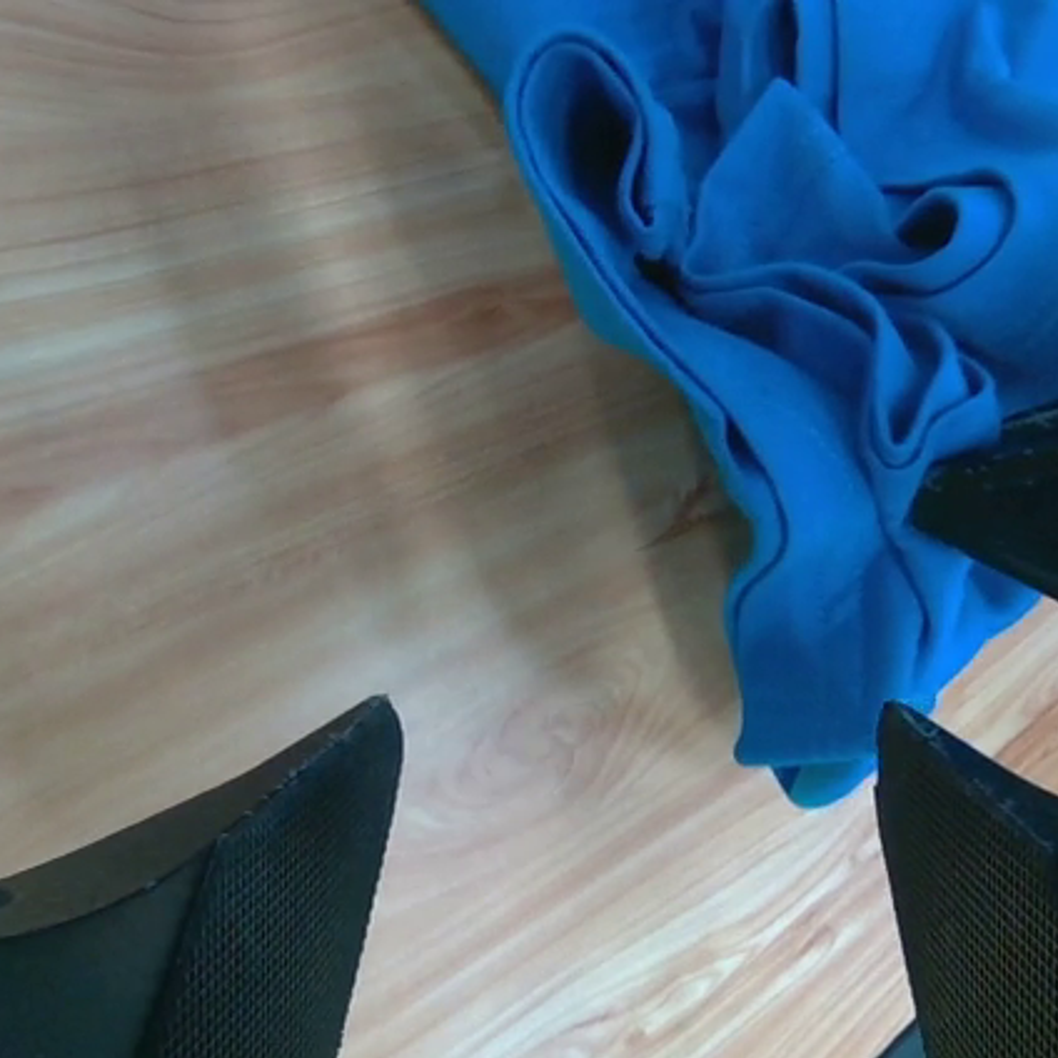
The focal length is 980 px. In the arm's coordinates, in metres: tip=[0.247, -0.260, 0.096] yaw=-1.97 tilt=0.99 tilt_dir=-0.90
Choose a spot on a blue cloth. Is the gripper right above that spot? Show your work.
Blue cloth: pixel (854, 213)
Spot straight below the gripper: (412, 684)
Error right in the picture: about 0.052 m
Error up in the picture: about 0.091 m
Picture right, in the arm's axes = (cos(yaw), sin(yaw)) = (cos(-1.97), sin(-1.97)) = (-0.389, -0.921)
Picture up, in the arm's axes = (-sin(yaw), cos(yaw)) = (0.921, -0.389)
Move = error right * picture right + error up * picture up = 0.052 * (-0.389, -0.921) + 0.091 * (0.921, -0.389) = (0.064, -0.083) m
Target = tip + move = (0.247, -0.260) + (0.064, -0.083) = (0.311, -0.343) m
Distance to move = sqrt(0.064^2 + (-0.083)^2) = 0.105 m
Lined up (within 0.02 m)? 0.105 >= 0.02, so no
